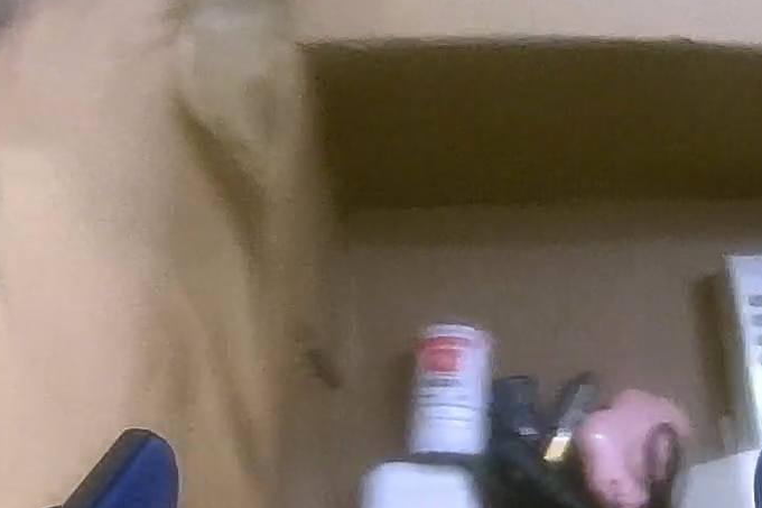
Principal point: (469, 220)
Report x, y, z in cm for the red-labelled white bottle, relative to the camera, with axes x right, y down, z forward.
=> (-0.6, 5.6, 24.7)
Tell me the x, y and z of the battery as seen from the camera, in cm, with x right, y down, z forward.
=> (4.0, 7.1, 25.5)
